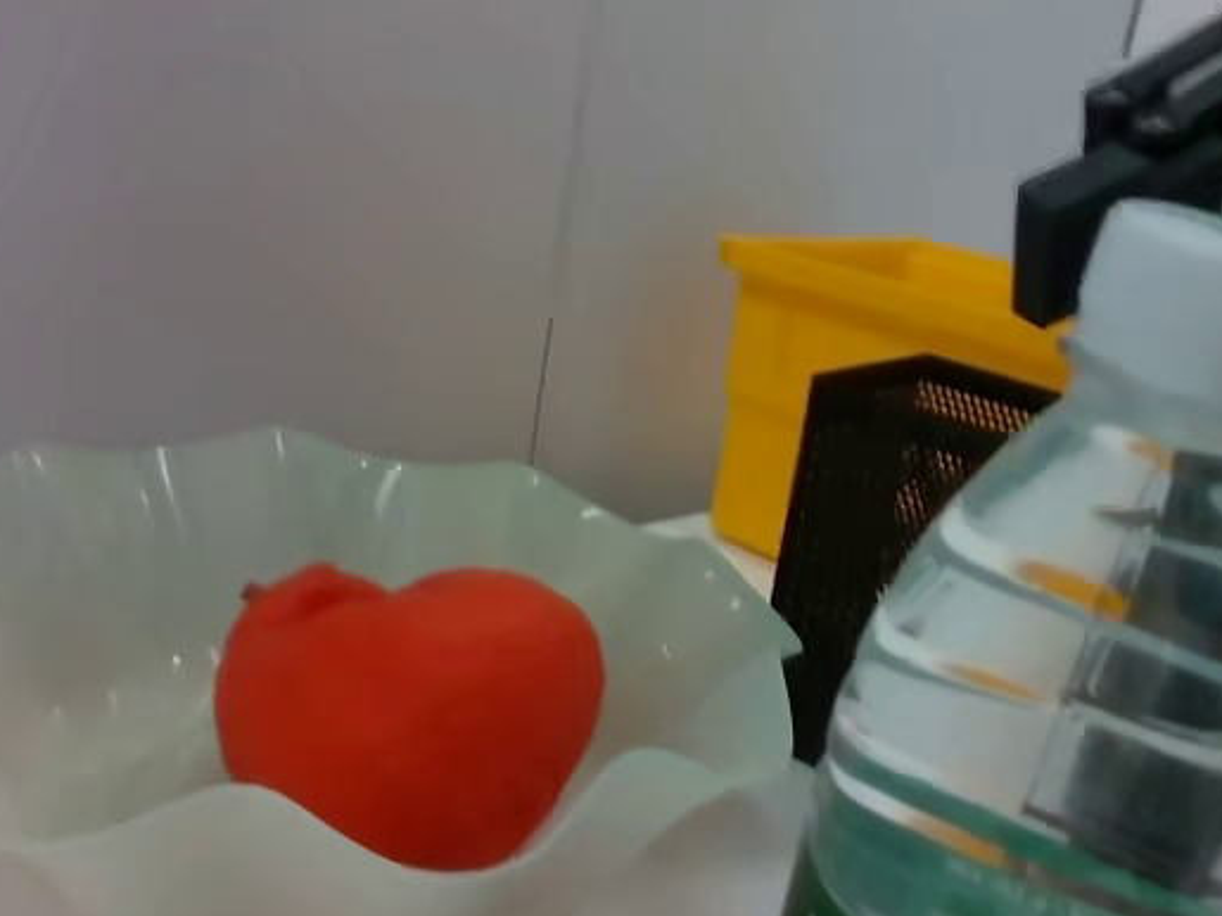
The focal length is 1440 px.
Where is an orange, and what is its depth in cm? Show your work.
Pixel: (406, 703)
Endpoints: (216, 713), (595, 723)
Apparent size = sqrt((595 - 216)^2 + (723 - 713)^2) = 379 px
Real size ≈ 8.2 cm
Distance from the camera = focal length * real size / apparent size = 1440 * 8.2 / 379 = 31.2 cm
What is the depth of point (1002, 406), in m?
0.43
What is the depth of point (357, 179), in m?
0.49
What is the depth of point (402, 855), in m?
0.29
